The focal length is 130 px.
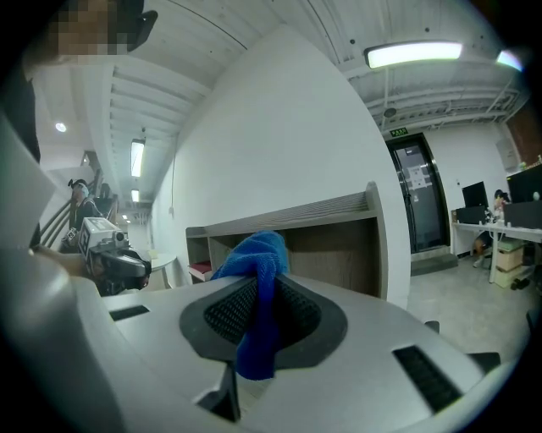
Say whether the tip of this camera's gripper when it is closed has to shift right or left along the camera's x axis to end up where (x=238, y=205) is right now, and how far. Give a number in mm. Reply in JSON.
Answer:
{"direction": "left", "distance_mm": 140}

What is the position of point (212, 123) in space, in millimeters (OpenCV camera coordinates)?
(-456, -715, 838)

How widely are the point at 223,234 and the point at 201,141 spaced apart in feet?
3.074

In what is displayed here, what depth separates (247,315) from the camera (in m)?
0.085

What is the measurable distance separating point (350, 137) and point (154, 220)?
4.173 meters

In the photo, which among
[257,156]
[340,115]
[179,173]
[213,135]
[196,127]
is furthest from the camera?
[179,173]

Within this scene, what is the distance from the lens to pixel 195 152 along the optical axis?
39.33 inches

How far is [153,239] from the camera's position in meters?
3.135

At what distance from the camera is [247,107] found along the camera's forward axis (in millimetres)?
584

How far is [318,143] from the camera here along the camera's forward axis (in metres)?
0.367

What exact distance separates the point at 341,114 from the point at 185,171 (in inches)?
53.62

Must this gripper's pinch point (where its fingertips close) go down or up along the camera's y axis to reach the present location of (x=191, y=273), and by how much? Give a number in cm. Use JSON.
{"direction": "down", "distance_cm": 27.5}

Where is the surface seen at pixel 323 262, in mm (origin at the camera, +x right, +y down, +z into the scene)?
(164, 151, 355)

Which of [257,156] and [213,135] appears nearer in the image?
[257,156]

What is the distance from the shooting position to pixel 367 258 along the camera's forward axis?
0.921 feet

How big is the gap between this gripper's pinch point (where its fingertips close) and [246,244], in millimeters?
30

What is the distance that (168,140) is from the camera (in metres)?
1.705

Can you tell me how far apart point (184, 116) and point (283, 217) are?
2.100 metres

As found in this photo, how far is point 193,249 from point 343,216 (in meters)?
0.800

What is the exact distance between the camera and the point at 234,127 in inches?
25.38

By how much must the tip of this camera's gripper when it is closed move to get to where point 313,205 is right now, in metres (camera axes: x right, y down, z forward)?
(0.138, -0.077, 0.261)

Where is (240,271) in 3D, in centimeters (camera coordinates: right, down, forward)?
(-2.4, 5.0, 10.1)

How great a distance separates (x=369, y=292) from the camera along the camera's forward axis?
265mm

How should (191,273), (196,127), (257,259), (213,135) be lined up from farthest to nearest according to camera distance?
(196,127) → (213,135) → (191,273) → (257,259)

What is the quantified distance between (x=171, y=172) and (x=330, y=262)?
2196 millimetres

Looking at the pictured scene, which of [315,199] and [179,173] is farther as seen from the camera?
[179,173]

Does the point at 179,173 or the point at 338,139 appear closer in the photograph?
the point at 338,139
